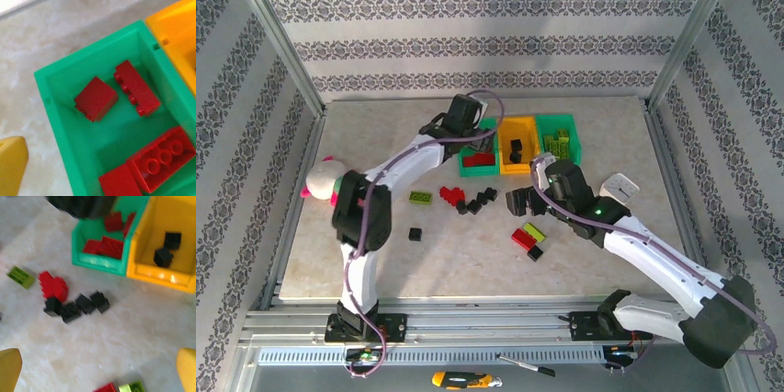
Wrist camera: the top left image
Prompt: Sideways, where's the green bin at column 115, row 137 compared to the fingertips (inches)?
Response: right: 0.1in

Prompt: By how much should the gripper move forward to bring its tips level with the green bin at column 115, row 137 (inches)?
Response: 4.4in

